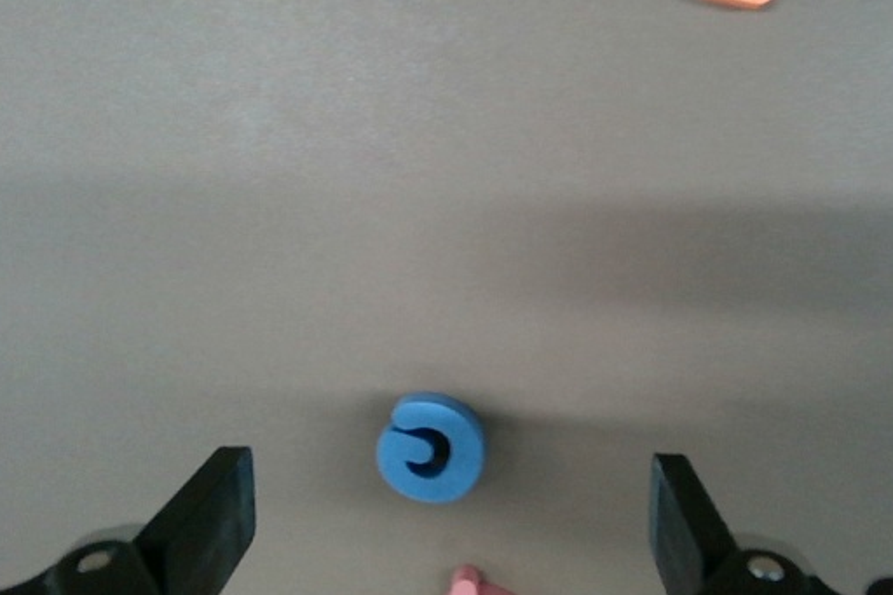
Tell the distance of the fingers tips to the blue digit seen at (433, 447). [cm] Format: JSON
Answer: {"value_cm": 4.1}
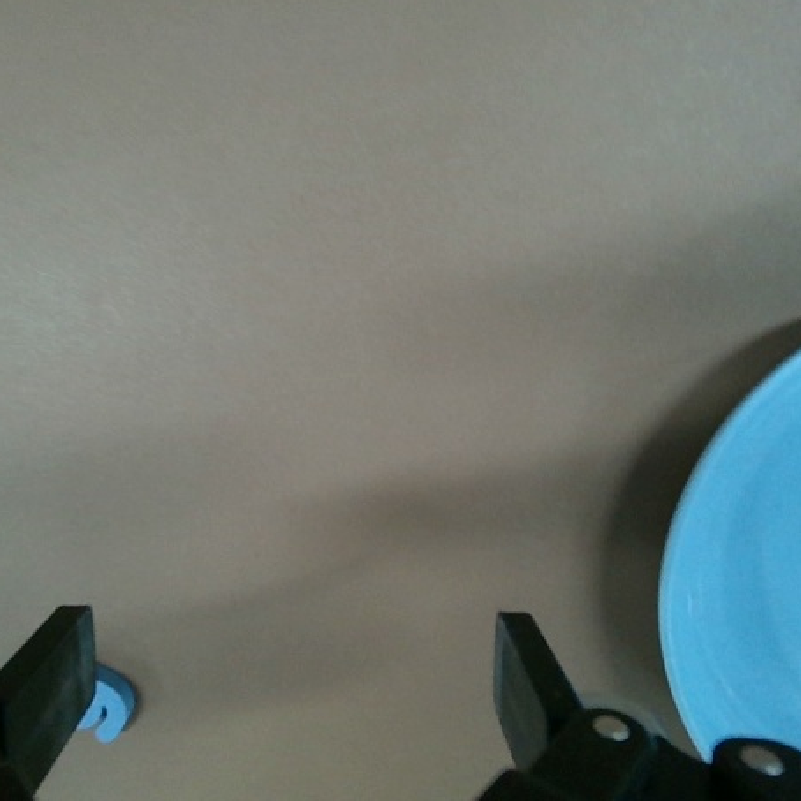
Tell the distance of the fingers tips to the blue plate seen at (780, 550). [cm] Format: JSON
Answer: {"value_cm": 16.8}
